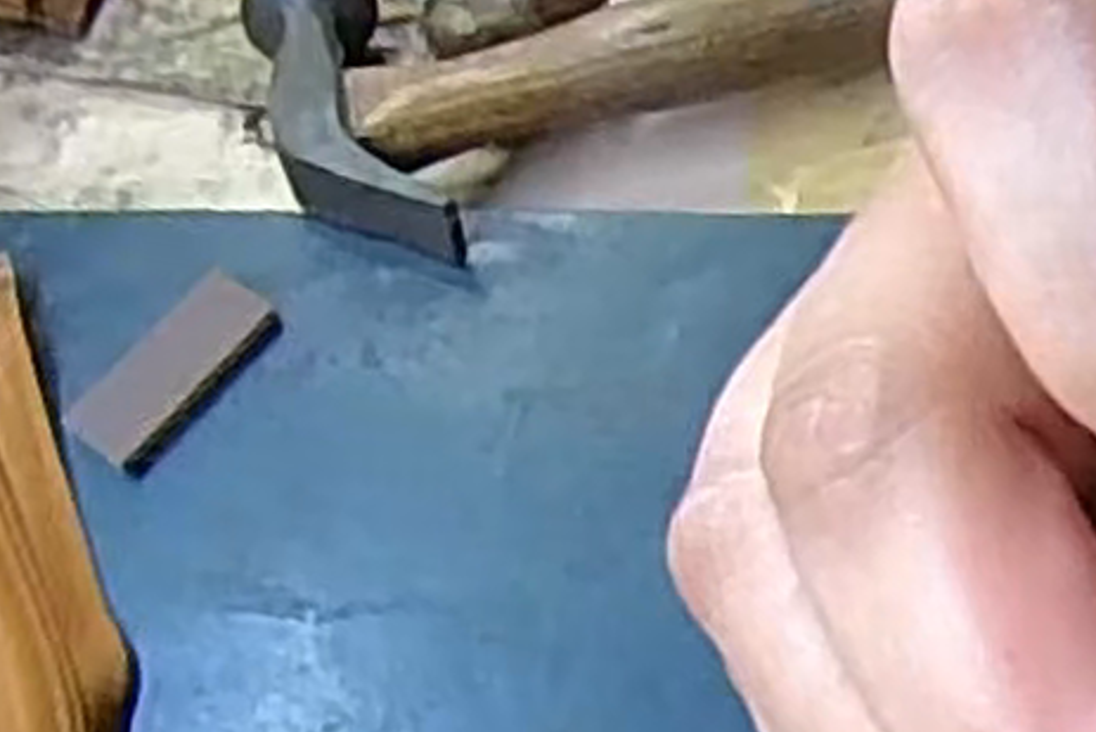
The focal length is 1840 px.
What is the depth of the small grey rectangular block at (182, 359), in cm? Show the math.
Opposite edges: (92, 453), (255, 290)
True size ≈ 5.3 cm
Apparent size = sqrt((255 - 92)^2 + (453 - 290)^2) = 231 px
Depth = focal length * true size / apparent size = 1840 * 5.3 / 231 = 42.2 cm
